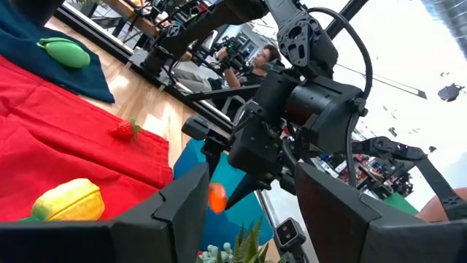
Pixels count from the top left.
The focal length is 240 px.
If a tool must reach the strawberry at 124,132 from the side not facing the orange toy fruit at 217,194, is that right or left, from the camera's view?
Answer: left
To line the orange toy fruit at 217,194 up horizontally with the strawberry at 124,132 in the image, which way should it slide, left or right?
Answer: left
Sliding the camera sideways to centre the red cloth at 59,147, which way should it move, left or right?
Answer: left
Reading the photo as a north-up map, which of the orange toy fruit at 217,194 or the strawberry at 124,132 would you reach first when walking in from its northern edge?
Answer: the strawberry
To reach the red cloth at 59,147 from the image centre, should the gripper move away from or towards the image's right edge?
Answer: away from
